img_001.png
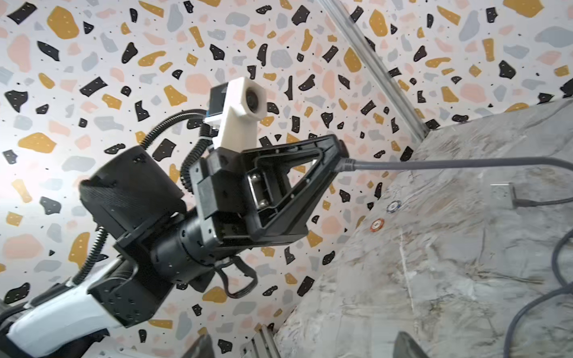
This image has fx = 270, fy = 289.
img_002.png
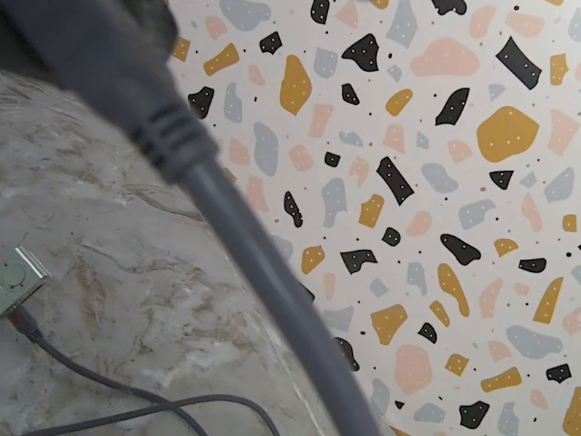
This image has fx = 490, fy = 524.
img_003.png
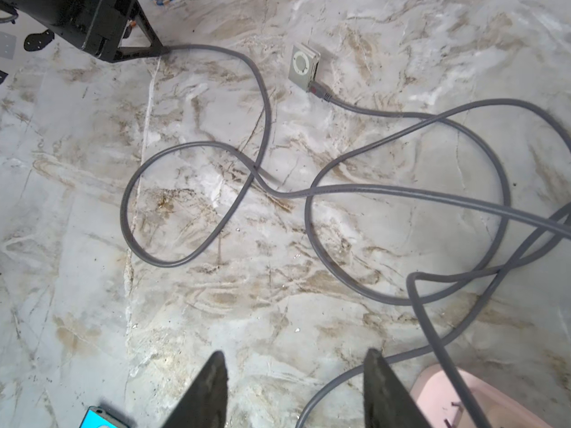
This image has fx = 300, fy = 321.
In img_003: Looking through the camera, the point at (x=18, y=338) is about 31.9 centimetres away.
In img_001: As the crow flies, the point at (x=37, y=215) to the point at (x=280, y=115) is 58.7 centimetres.
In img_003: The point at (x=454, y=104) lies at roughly 29.3 centimetres from the camera.
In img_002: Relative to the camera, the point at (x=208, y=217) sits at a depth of 5.7 centimetres.
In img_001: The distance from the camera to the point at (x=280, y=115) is 76.2 centimetres.
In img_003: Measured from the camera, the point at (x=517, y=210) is 25.5 centimetres away.
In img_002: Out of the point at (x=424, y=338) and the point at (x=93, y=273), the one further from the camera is the point at (x=424, y=338).
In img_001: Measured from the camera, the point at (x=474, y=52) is 59.3 centimetres away.
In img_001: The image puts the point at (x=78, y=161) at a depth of 63.9 centimetres.
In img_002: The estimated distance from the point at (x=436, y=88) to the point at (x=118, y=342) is 38.8 centimetres.
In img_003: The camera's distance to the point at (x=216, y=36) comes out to 38.0 centimetres.
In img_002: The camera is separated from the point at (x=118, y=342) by 45.3 centimetres.
